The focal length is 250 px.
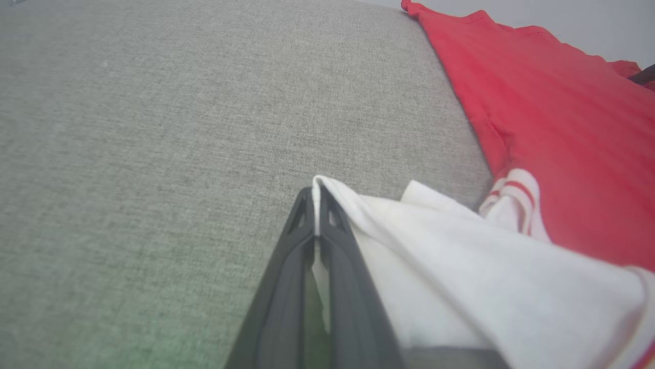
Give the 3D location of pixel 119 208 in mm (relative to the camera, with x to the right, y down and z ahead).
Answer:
(-81, 12, 96)

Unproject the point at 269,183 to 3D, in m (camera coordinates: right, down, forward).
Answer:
(-0.024, 0.003, 0.109)

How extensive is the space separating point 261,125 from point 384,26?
0.544 ft

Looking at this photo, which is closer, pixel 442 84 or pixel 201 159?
pixel 201 159

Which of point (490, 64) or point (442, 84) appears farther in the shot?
point (490, 64)

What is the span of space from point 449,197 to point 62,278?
15.4 centimetres

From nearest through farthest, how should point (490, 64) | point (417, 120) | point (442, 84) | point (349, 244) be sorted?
1. point (349, 244)
2. point (417, 120)
3. point (442, 84)
4. point (490, 64)

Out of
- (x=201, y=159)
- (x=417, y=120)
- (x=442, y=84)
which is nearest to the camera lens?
(x=201, y=159)

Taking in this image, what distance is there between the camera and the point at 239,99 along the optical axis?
136mm

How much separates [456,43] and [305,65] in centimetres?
14.4

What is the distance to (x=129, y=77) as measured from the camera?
5.44 inches

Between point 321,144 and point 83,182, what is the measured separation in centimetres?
10.3

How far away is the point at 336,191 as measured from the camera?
98 millimetres

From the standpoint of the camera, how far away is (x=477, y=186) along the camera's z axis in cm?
12.1

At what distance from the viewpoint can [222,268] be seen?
0.291 feet

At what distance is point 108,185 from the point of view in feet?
0.329

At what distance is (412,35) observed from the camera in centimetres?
21.6

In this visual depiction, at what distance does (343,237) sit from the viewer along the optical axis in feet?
0.256

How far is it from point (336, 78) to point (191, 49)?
97 millimetres

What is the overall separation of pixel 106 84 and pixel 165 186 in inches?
3.28

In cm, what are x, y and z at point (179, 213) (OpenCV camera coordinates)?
(-5.7, 1.4, 9.7)

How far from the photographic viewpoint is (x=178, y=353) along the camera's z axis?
0.246 ft
